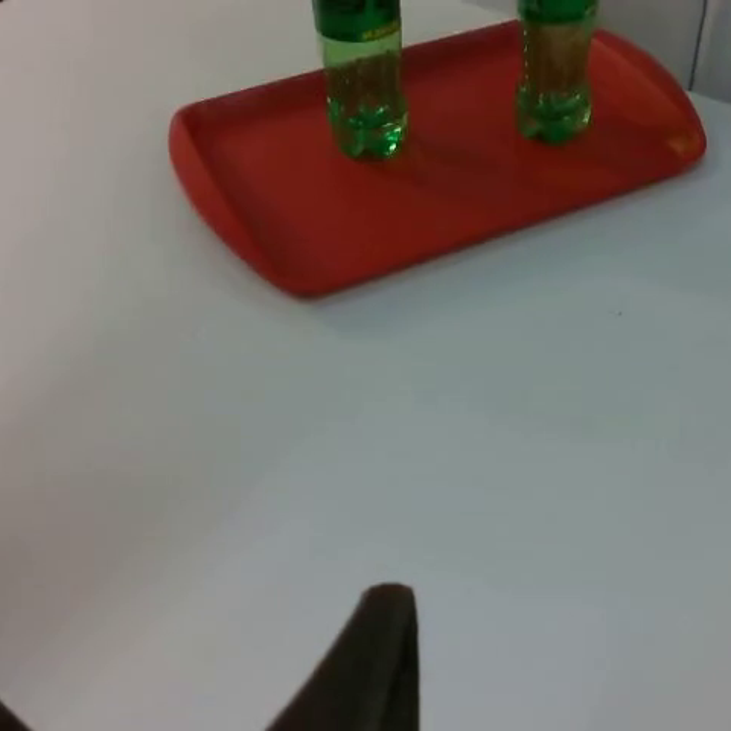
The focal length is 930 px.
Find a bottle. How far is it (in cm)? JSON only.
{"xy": [360, 31], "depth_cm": 63.3}
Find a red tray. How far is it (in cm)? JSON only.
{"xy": [323, 221], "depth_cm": 65.6}
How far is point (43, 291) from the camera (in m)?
0.611
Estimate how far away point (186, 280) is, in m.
0.617
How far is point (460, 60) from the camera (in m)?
0.802
